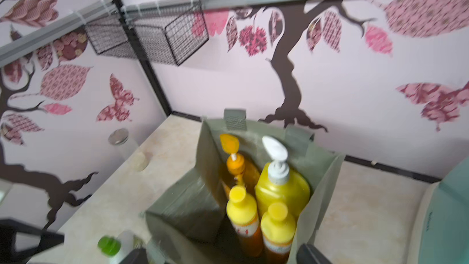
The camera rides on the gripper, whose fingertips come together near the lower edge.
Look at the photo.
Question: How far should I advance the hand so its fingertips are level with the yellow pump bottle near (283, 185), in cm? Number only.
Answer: 20.4

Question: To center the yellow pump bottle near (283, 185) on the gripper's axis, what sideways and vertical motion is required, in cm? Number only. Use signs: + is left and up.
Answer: (-9.9, -11.2)

